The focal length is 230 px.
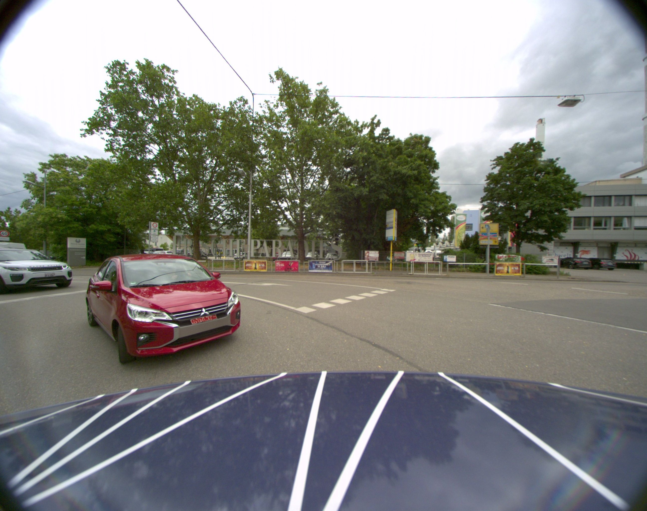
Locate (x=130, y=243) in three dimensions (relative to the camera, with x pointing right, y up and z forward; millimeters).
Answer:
(-28704, 2087, 33524)

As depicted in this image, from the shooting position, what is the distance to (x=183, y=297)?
3.64 metres

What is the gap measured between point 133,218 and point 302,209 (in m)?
15.0

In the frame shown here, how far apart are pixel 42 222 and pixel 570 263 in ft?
212

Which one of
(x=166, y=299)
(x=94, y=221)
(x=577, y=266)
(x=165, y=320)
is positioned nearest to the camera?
(x=165, y=320)

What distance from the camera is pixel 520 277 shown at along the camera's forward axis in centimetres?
1540

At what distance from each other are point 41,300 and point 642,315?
1812 cm

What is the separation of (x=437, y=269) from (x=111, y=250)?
37.1m

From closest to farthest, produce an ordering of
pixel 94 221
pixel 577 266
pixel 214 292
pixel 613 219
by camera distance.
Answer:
pixel 214 292, pixel 94 221, pixel 577 266, pixel 613 219

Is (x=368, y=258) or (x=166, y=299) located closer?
(x=166, y=299)

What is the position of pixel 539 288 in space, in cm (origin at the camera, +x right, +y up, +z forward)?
(1029, -144, 1089)

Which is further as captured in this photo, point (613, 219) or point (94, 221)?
point (613, 219)

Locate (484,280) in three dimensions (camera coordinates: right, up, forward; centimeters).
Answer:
(1007, -144, 1435)

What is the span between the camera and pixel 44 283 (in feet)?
27.5

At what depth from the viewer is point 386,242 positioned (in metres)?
21.1

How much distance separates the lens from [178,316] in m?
3.16

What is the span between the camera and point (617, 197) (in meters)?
35.5

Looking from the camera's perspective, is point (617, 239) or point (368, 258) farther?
point (617, 239)

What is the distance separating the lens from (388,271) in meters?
19.4

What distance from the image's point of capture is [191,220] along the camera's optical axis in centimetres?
2311

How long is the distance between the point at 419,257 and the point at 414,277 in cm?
458

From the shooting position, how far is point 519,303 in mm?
7510

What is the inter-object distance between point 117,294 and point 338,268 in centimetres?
1737
